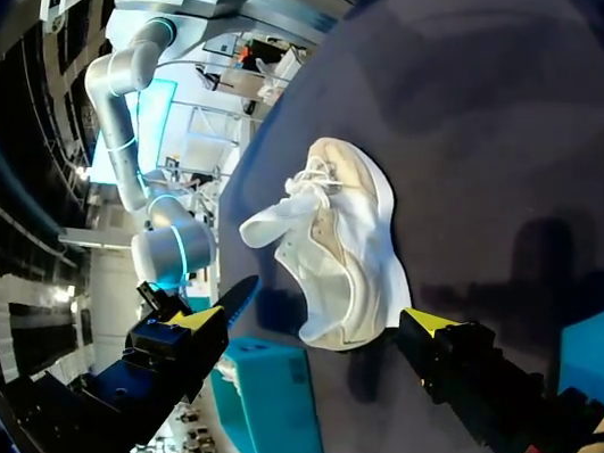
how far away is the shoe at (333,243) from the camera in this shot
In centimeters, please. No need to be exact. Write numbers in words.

twenty-three centimetres

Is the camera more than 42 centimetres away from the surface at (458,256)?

no

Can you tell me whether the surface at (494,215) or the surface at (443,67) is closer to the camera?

the surface at (494,215)

